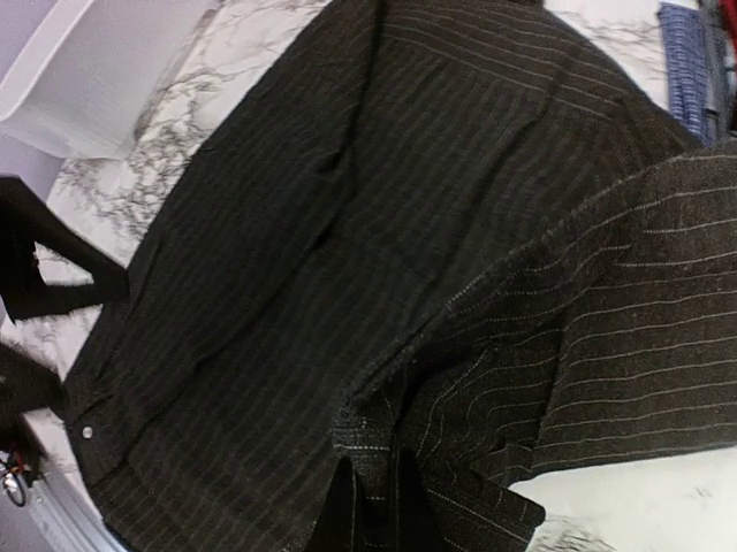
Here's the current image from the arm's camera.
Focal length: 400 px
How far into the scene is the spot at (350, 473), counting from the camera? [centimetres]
Somewhere near 8.0 centimetres.

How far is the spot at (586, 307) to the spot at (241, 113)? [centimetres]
33.7 centimetres or so.

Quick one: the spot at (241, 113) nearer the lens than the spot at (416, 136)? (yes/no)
No.

